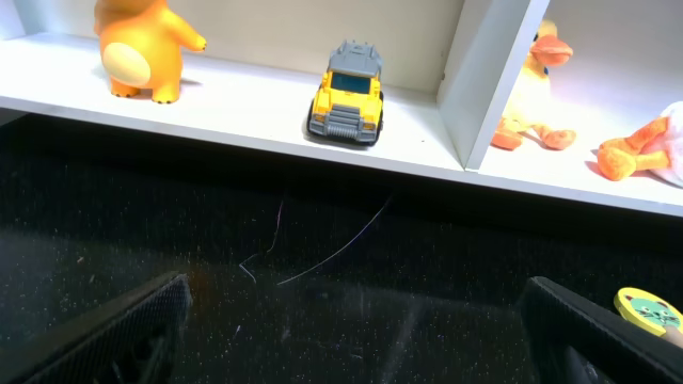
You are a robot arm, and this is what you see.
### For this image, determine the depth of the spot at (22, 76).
13.0 in or so.

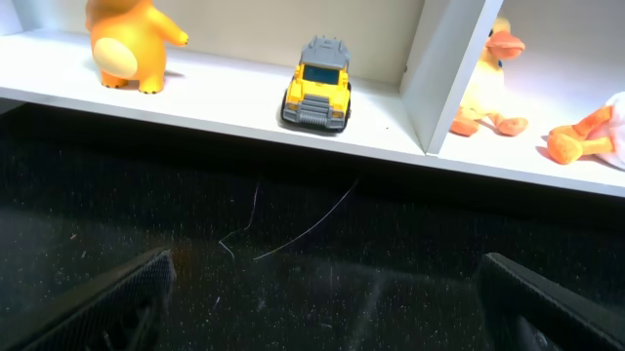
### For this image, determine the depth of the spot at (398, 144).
11.7 in or so.

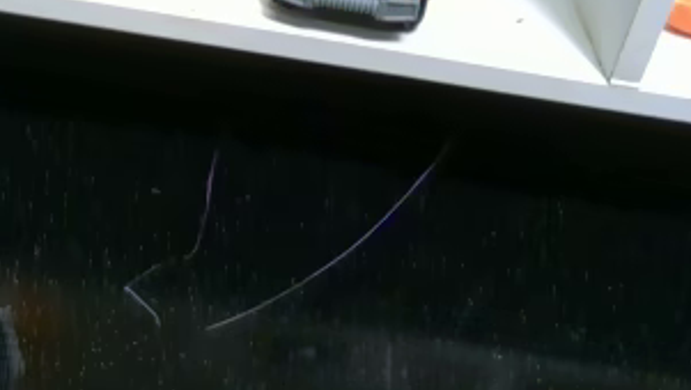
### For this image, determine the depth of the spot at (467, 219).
14.4 in or so.

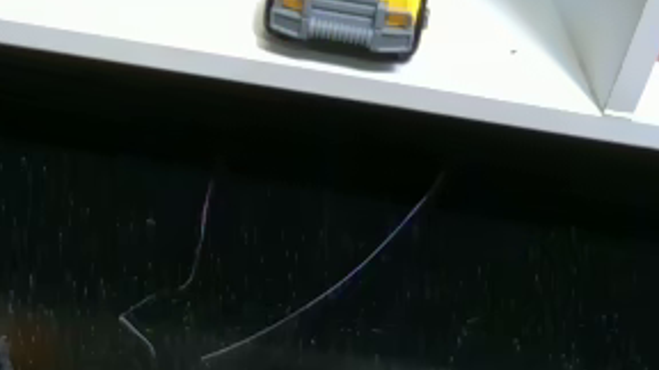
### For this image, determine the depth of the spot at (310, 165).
15.8 in or so.

